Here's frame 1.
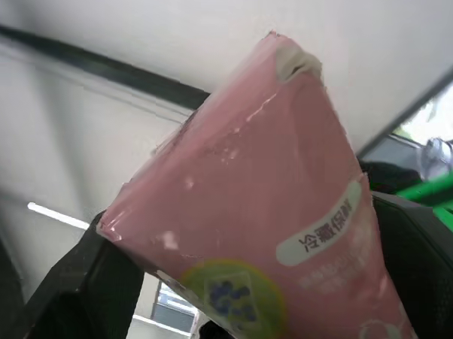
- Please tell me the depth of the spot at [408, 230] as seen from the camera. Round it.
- Approximately 3 inches.
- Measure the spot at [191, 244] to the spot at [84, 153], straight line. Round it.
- Approximately 36 inches.
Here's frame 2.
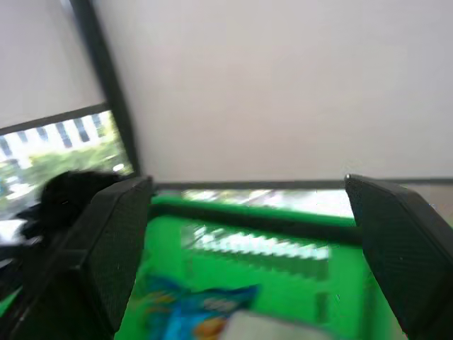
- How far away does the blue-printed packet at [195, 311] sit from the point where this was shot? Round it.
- Around 11 inches.
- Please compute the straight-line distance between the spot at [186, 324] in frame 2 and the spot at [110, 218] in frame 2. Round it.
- My estimate is 10 inches.
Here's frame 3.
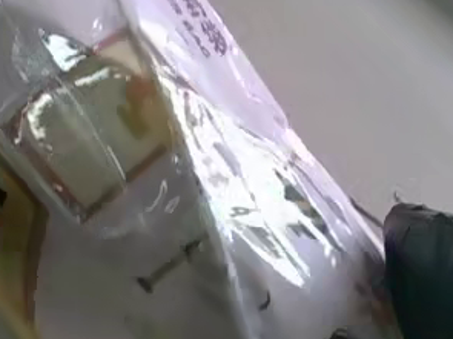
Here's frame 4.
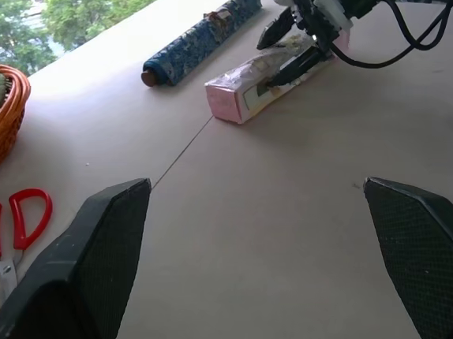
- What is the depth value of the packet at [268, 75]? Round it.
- I'd estimate 15 inches.
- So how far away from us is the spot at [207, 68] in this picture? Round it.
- The camera is 20 inches from the spot at [207, 68].
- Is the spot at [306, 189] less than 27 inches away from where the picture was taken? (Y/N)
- Y
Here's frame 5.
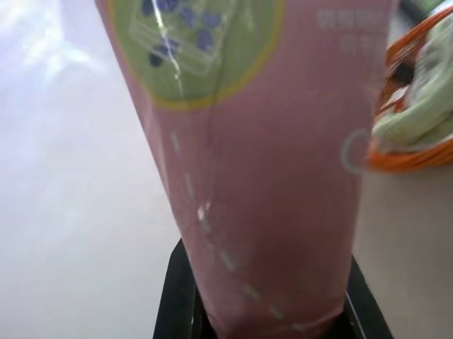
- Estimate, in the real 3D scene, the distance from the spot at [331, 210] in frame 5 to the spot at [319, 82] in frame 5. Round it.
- Approximately 1 inch.
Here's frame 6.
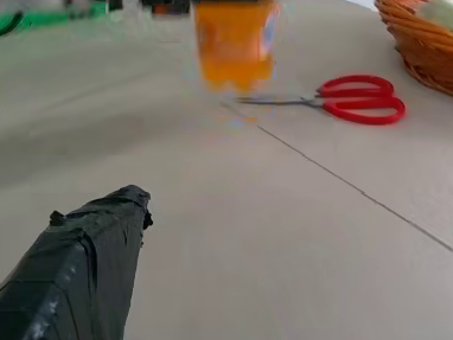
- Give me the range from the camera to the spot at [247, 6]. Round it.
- Approximately 13 inches.
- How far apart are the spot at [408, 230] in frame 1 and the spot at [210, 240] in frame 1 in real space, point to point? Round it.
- It comes to 2 inches.
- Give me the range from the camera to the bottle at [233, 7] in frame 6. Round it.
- It's roughly 13 inches from the lens.
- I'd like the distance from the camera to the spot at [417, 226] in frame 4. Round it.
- I'd say 3 inches.
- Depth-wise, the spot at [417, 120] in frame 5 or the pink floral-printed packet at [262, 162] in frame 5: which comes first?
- Going with the pink floral-printed packet at [262, 162] in frame 5.
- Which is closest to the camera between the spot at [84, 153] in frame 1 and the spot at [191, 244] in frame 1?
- The spot at [191, 244] in frame 1, by the look of it.
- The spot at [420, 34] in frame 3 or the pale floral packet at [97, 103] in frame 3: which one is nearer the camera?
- Should be the pale floral packet at [97, 103] in frame 3.
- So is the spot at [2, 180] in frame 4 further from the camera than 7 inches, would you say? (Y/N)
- Y
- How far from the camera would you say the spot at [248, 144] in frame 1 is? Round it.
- 2 inches or so.
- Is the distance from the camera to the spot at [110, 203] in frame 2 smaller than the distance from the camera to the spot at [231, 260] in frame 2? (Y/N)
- Y
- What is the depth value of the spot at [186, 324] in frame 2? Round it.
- The depth is 11 inches.
